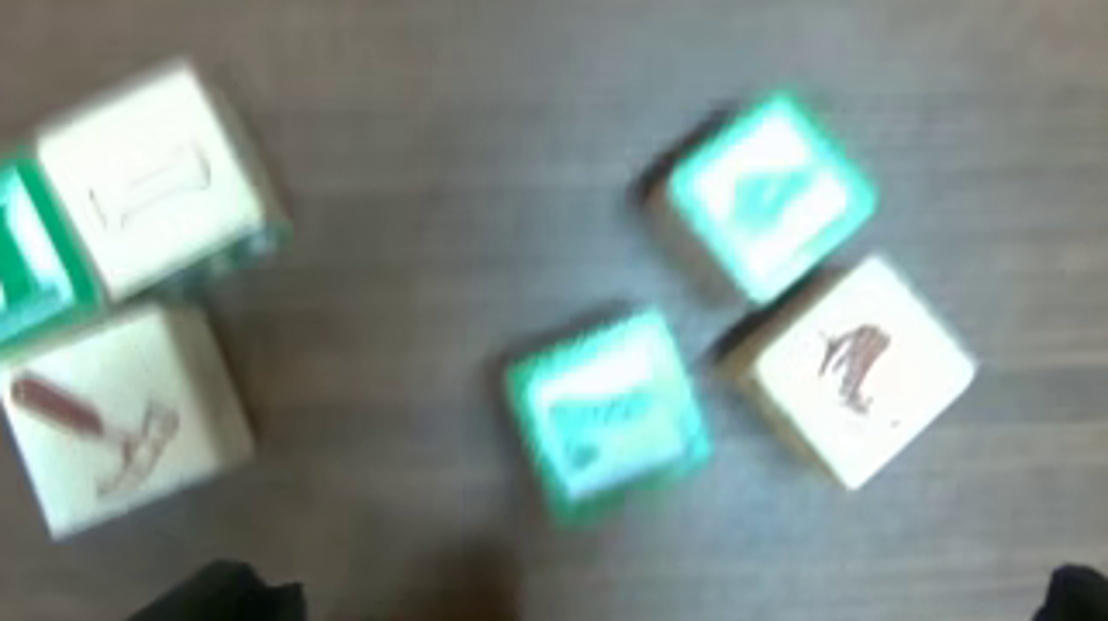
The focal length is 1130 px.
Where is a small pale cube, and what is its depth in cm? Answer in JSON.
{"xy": [122, 405], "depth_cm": 19.0}
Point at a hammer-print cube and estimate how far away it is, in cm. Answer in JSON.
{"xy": [153, 170], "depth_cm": 19.3}
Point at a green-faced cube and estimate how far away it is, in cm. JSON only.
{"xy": [605, 412], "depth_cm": 19.7}
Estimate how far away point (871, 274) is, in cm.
20.5
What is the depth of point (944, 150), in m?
0.241
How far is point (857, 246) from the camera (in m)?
0.236
